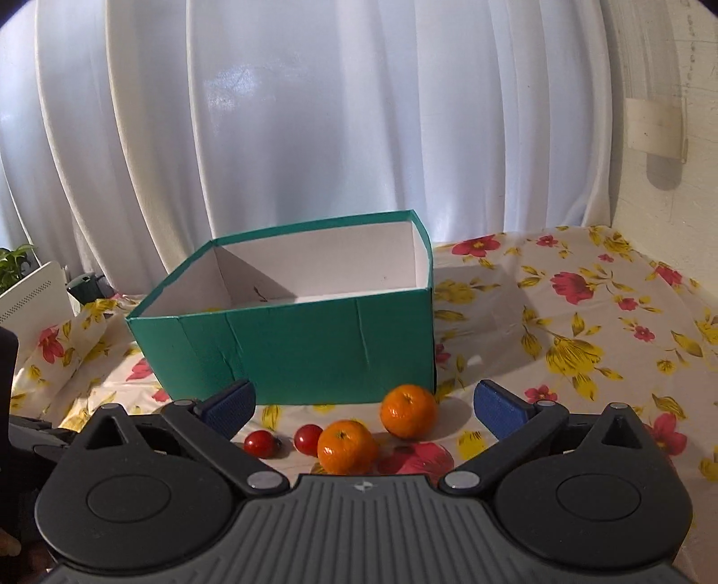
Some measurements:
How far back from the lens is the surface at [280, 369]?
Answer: 276 millimeters
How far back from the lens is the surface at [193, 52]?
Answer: 334 millimeters
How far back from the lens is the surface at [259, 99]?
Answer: 411 millimeters
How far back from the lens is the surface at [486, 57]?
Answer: 378 millimeters
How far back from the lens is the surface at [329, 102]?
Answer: 432 millimeters
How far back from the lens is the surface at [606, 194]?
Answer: 488 millimeters
